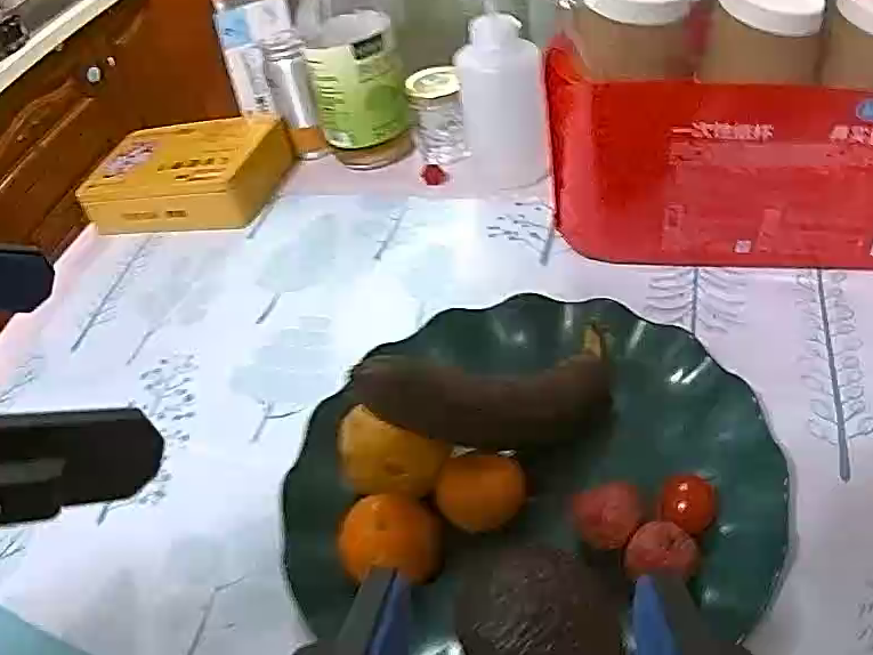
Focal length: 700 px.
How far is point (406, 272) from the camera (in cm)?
45.4
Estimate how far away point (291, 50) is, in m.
0.48
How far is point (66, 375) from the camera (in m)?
0.43
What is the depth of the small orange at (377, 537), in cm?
31.9
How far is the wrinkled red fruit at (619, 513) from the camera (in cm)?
30.0
